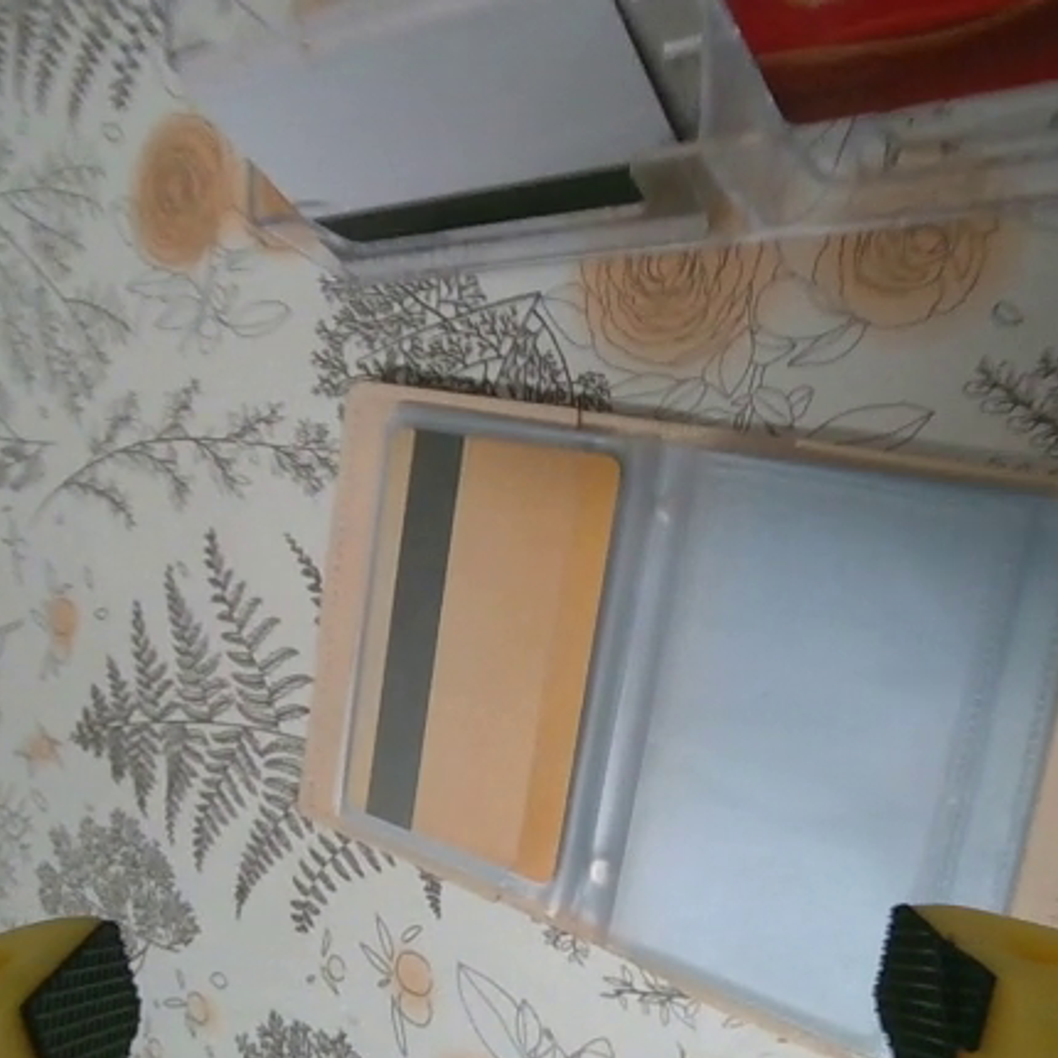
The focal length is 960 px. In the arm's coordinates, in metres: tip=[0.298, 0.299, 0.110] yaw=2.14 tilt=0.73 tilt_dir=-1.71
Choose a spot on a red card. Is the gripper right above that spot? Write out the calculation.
Red card: at (980, 38)
Going straight down, the gripper lands at: (787, 795)
Offset right in the image ≈ 0.036 m
Offset up in the image ≈ 0.114 m
Image right, in the arm's axes = (cos(yaw), sin(yaw)) = (cos(2.14), sin(2.14)) = (-0.539, 0.842)
Image up, in the arm's axes = (-sin(yaw), cos(yaw)) = (-0.842, -0.539)
Move = offset right · image right + offset up · image up = 0.036 · (-0.539, 0.842) + 0.114 · (-0.842, -0.539) = (-0.115, -0.031) m
Goal = tip + move = (0.298, 0.299) + (-0.115, -0.031) = (0.183, 0.268) m
Distance to move = √((-0.115)² + (-0.031)²) = 0.119 m
Lined up (within 0.02 m)? 0.119 ≥ 0.02, so no
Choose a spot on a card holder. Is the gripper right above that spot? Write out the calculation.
Card holder: at (857, 714)
Going straight down, the gripper lands at: (787, 795)
Offset right in the image ≈ 0.013 m
Offset up in the image ≈ 0.014 m
Image right, in the arm's axes = (cos(yaw), sin(yaw)) = (cos(2.14), sin(2.14)) = (-0.539, 0.842)
Image up, in the arm's axes = (-sin(yaw), cos(yaw)) = (-0.842, -0.539)
Move = offset right · image right + offset up · image up = 0.013 · (-0.539, 0.842) + 0.014 · (-0.842, -0.539) = (-0.019, 0.003) m
Goal = tip + move = (0.298, 0.299) + (-0.019, 0.003) = (0.279, 0.302) m
Distance to move = √((-0.019)² + 0.003²) = 0.019 m
Lined up (within 0.02 m)? 0.019 < 0.02, so yes
